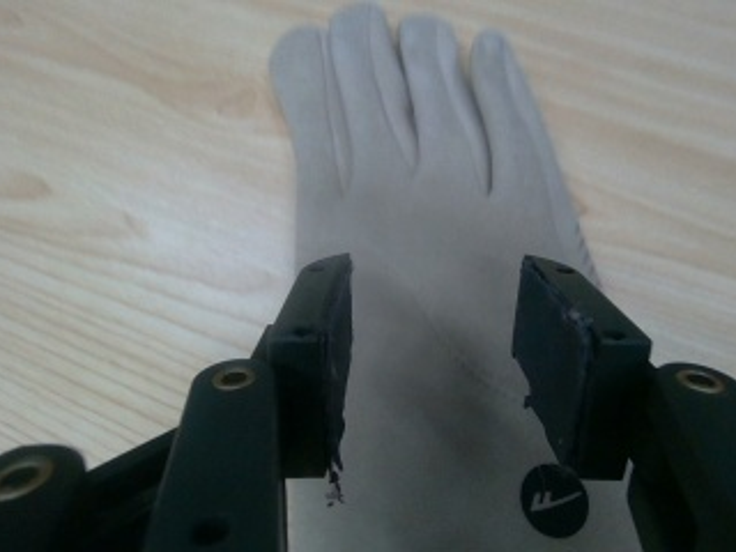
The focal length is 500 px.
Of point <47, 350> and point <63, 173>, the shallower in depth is point <47, 350>.
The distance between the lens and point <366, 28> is eighteen centimetres.
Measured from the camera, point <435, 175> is fifteen centimetres away.
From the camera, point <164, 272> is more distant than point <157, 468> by eight centimetres.
